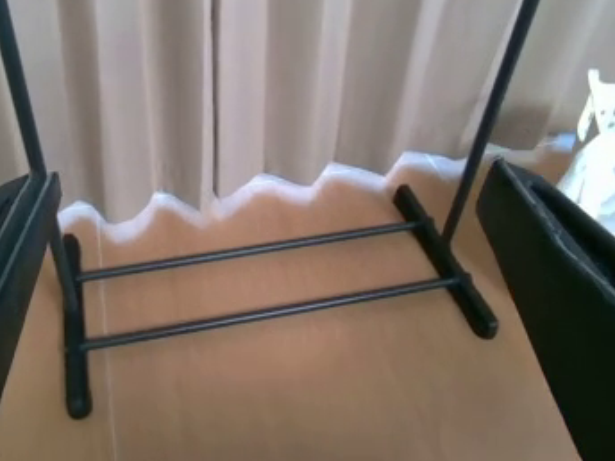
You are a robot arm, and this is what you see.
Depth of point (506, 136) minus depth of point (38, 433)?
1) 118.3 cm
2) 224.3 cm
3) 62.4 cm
3) 62.4 cm
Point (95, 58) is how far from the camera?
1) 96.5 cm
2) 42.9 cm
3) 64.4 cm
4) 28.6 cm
1) 96.5 cm
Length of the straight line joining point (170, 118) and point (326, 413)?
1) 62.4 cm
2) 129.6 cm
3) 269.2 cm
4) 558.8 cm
1) 62.4 cm
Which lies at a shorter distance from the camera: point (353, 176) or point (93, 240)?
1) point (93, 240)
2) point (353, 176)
1) point (93, 240)
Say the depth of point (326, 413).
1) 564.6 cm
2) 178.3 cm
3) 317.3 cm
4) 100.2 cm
4) 100.2 cm
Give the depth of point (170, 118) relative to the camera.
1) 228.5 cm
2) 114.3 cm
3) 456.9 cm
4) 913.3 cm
2) 114.3 cm
